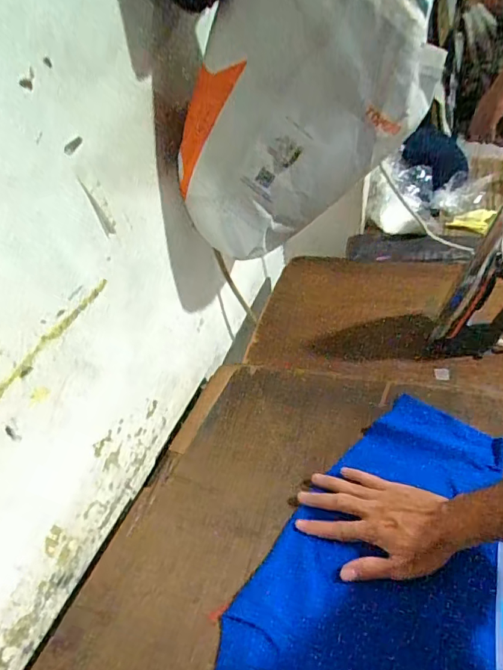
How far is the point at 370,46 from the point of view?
472mm

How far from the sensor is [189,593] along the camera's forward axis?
499 millimetres

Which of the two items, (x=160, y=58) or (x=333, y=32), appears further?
(x=160, y=58)

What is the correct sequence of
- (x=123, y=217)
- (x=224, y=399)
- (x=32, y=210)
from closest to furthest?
(x=32, y=210), (x=123, y=217), (x=224, y=399)

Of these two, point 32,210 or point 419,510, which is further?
point 419,510

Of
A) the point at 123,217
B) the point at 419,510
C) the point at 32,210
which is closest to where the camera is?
the point at 32,210

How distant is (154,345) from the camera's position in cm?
64.3

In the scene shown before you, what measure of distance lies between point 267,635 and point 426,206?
862 millimetres

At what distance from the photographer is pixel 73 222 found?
477 mm

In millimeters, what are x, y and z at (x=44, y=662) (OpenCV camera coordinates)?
(-206, 327, 466)

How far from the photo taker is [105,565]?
21.12 inches

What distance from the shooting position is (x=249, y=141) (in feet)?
1.782

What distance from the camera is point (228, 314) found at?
0.866 m

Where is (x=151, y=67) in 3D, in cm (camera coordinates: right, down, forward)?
(-10.1, -27.6, 56.0)

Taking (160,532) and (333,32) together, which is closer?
(333,32)

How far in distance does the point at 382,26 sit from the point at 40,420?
1.536 ft

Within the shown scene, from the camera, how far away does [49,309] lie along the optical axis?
1.518ft

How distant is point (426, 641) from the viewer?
0.419 metres

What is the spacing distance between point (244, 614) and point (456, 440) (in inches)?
13.46

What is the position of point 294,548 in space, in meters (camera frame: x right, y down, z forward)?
(0.048, 0.240, 0.512)

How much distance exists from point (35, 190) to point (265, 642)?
45.8 cm

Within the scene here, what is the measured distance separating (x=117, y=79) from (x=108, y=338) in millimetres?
257

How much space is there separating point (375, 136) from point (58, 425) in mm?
445
